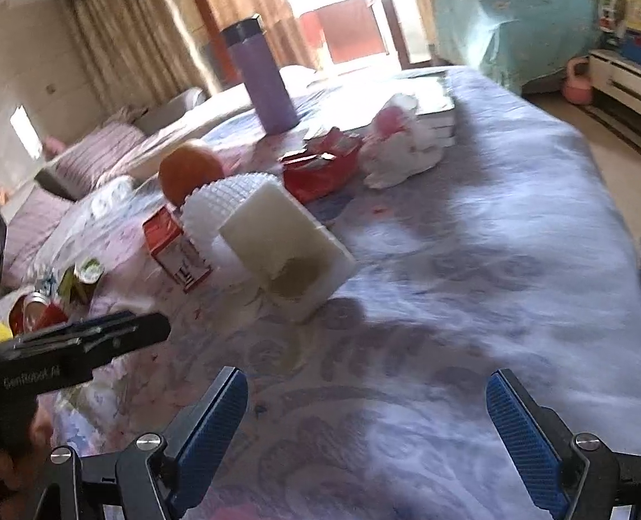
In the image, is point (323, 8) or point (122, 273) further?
point (323, 8)

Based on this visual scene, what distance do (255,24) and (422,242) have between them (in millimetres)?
416

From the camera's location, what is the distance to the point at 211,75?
7.340 ft

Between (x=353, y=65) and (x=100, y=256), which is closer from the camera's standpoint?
(x=100, y=256)

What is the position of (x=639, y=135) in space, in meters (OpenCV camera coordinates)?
(1.239, -0.536, 0.872)

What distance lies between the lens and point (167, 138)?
1.70 metres

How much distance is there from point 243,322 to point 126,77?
281.1 cm

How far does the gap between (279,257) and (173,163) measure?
0.29m

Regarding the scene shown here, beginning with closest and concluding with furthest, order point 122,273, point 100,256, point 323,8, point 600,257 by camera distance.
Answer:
1. point 600,257
2. point 122,273
3. point 100,256
4. point 323,8

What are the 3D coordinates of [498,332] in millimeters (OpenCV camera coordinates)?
(78, 32, 137)

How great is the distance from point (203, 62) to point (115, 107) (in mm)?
825

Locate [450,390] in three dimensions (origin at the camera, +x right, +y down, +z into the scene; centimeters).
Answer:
(5.3, 5.4, 13.0)

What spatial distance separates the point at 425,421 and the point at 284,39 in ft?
12.14

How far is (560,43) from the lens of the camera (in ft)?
3.49

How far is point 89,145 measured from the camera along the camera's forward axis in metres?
1.79

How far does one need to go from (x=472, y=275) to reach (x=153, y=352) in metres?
0.22

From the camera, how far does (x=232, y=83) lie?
2.36 m

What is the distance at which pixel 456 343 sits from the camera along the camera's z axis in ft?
0.47

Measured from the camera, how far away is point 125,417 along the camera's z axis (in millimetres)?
196

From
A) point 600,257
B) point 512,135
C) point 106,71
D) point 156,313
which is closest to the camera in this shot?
point 600,257

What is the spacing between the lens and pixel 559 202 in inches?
6.90

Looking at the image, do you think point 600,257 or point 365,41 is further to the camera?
point 365,41

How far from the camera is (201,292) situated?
0.835 feet
